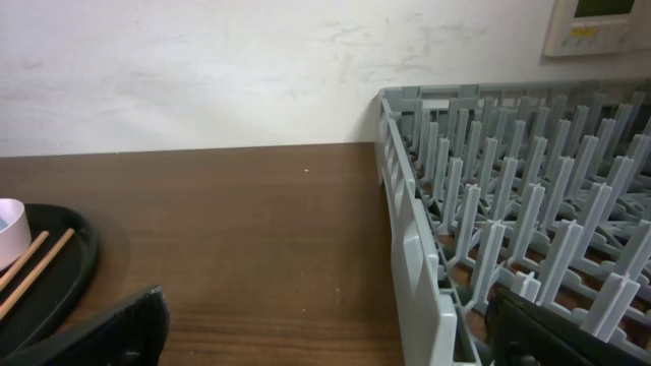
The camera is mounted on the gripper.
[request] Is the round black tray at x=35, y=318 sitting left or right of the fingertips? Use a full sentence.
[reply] To reach the round black tray at x=35, y=318, the hand has to go left.
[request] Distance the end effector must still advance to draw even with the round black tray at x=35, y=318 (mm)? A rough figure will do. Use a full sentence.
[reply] Only counting the approach direction, the round black tray at x=35, y=318 is forward of the fingertip plane by 146 millimetres.
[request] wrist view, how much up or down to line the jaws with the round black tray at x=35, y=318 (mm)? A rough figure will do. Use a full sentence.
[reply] Aligning the fingers with the round black tray at x=35, y=318, as seen in the wrist camera, takes a vertical move of 167 millimetres down.
